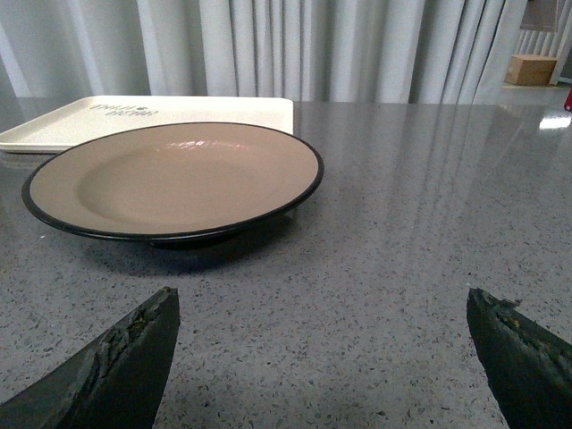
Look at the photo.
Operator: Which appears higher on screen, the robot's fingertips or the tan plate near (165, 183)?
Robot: The tan plate near (165, 183)
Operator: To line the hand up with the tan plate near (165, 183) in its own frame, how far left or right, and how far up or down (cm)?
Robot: 12 cm left, 6 cm down
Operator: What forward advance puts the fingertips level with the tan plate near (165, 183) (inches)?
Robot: About 8 in
